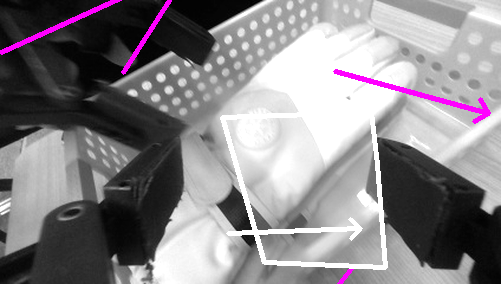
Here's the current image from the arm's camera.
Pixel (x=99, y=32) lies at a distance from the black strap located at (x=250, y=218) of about 14.0 centimeters.
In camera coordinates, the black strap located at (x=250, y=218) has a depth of 14.5 centimeters.
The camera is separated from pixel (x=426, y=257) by 6.9 centimeters.
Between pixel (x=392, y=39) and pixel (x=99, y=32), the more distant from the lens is pixel (x=392, y=39).
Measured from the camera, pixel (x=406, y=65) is 17.5 centimeters away.
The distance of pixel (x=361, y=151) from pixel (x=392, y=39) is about 9.1 centimeters.
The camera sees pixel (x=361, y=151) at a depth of 21.4 centimeters.
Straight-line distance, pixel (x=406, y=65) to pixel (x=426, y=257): 14.7 centimeters.
